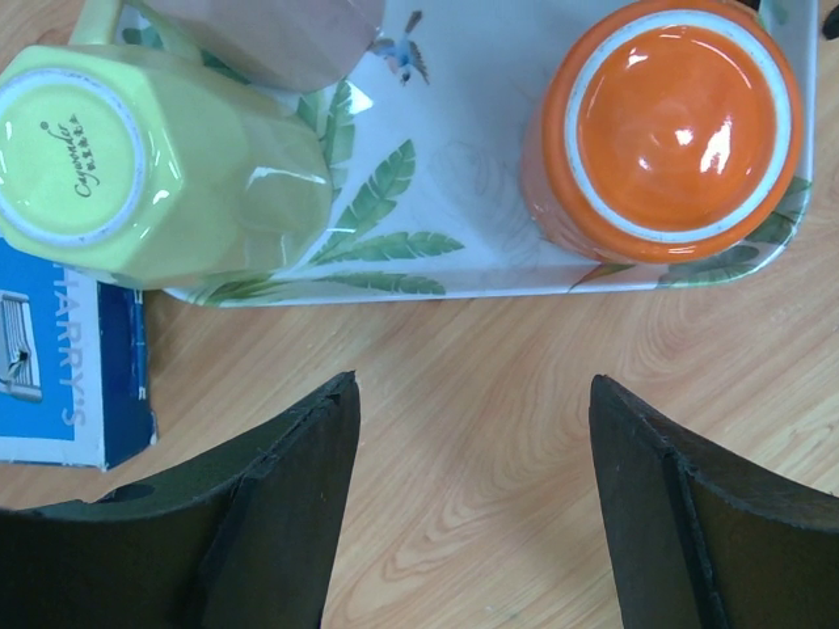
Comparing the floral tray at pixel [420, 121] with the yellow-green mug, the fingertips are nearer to the yellow-green mug.
